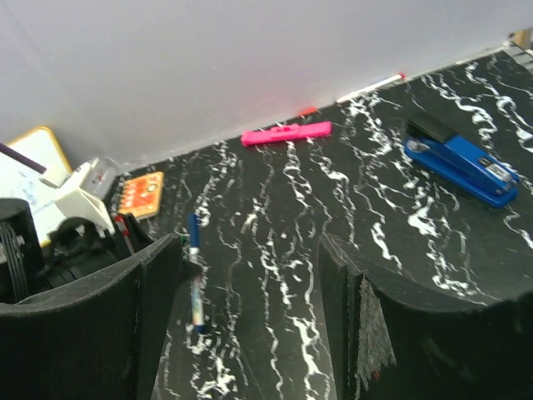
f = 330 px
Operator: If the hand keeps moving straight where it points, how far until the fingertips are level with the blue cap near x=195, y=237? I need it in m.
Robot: About 0.189 meters along the axis.
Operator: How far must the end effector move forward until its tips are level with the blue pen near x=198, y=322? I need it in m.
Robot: That'd be 0.058 meters.
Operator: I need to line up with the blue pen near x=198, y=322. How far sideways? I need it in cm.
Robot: For the blue pen near x=198, y=322: 7.3 centimeters to the left.
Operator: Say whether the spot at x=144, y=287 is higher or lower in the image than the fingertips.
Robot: The spot at x=144, y=287 is lower in the image.
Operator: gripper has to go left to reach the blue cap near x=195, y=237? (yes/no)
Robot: yes
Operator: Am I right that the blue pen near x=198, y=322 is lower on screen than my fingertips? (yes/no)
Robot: Yes.
